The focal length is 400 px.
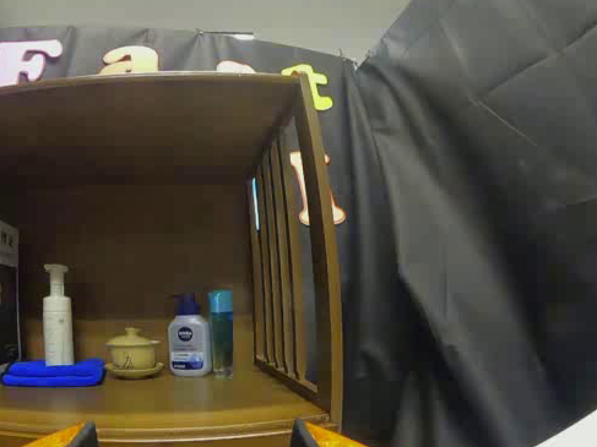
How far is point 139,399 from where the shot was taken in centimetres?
37.0

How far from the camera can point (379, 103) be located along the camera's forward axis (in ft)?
5.103

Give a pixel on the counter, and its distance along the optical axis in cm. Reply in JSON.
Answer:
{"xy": [169, 401], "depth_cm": 37.4}

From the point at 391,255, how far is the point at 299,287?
84.8cm

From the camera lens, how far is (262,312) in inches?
22.51

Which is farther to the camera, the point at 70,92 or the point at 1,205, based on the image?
the point at 1,205

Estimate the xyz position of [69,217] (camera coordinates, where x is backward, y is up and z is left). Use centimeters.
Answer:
(-61.9, 2.1, 39.4)

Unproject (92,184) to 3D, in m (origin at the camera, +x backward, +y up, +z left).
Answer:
(-0.633, 0.087, 0.353)

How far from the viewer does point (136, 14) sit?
2.526 m

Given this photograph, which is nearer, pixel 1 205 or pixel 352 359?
pixel 1 205

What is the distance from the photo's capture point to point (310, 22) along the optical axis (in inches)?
105.85

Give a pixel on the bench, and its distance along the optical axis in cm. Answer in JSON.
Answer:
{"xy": [96, 401], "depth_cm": 34.9}

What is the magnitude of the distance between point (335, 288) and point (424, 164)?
1.049 metres

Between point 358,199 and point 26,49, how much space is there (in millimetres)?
1452

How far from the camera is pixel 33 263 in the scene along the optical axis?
1.889 ft

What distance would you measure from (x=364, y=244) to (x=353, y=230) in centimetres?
6.8

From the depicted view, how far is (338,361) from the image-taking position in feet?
1.041

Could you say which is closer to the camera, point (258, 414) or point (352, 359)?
point (258, 414)

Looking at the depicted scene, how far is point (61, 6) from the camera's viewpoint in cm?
237.6
